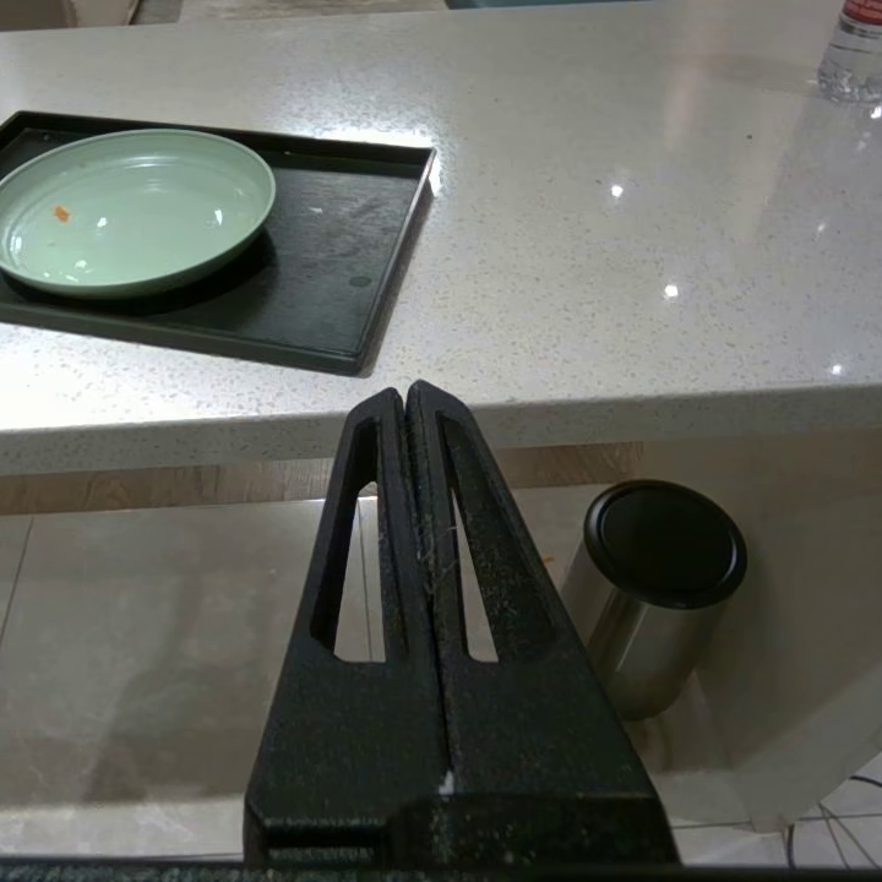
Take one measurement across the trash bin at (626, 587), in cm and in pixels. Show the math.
True span ~ 19.5 cm
Endpoints: (574, 558), (711, 634)
Span in pixels = sqrt((711 - 574)**2 + (634 - 558)**2) = 157 px
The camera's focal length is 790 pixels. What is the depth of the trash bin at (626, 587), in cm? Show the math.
Distance = focal length * true span / span in pixels = 790 * 19.5 / 157 = 98.1 cm
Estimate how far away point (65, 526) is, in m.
1.481
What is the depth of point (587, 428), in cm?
46.0
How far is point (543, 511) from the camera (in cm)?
147.3
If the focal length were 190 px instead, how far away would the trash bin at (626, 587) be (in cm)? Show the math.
Distance = focal length * true span / span in pixels = 190 * 19.5 / 157 = 23.6 cm
